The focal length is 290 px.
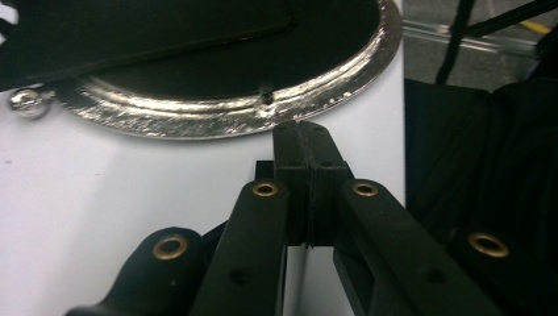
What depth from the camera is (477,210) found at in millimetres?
198

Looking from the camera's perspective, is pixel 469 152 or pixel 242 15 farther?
pixel 469 152

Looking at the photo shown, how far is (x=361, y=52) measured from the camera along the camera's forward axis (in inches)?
5.62

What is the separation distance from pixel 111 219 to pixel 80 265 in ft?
0.06

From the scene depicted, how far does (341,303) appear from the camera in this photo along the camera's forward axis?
0.300 feet

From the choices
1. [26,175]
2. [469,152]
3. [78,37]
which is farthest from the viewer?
[469,152]

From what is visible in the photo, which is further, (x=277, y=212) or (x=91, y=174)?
(x=91, y=174)

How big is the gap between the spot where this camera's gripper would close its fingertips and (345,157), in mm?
19

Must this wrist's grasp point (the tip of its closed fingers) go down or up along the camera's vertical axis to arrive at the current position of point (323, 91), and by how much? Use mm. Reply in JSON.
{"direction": "up", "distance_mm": 37}

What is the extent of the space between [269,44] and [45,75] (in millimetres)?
100

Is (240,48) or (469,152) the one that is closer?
(240,48)

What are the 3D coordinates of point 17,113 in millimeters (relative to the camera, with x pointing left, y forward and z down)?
(110, 119, -18)

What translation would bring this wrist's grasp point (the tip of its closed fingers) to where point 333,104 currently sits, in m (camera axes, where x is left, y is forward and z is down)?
(-0.015, 0.017, -0.031)

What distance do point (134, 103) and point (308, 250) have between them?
0.311 feet

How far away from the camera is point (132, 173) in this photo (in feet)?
0.36

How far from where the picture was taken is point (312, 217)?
84mm

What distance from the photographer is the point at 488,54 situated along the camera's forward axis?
3.485 ft

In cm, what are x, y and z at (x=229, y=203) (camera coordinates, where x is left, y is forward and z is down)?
(1.8, 10.6, 1.7)

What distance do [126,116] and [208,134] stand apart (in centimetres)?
3.6

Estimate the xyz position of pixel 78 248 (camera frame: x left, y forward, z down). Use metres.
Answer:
(0.068, 0.096, 0.031)

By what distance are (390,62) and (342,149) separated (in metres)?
0.06

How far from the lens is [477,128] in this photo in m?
0.23

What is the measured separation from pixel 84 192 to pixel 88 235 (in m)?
0.02

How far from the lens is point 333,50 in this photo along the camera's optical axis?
14.2 cm

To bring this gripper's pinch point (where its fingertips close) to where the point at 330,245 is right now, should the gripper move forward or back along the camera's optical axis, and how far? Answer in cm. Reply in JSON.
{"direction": "back", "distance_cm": 2.7}

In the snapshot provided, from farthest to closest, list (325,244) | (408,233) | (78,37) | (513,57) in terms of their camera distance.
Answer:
1. (513,57)
2. (78,37)
3. (325,244)
4. (408,233)

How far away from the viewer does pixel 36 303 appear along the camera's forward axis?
8.8cm
